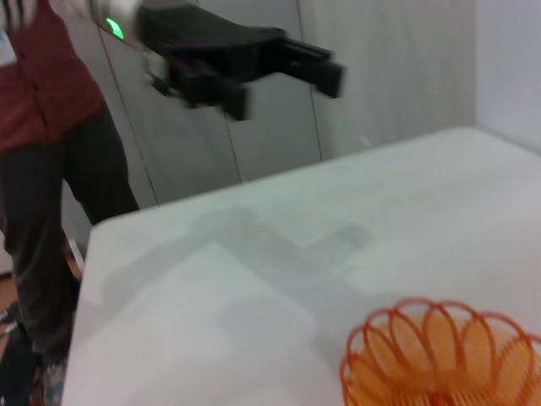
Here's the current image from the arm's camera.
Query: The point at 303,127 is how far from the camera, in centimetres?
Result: Maybe 210.3 centimetres.
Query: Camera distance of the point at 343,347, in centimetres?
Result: Roughly 43.7 centimetres.
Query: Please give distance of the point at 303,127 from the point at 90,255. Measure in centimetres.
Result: My estimate is 154.1 centimetres.
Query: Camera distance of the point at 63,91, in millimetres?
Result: Depth: 1199 millimetres.
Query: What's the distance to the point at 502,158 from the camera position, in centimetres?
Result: 71.9 centimetres from the camera.
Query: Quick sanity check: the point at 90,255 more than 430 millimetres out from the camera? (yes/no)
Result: yes
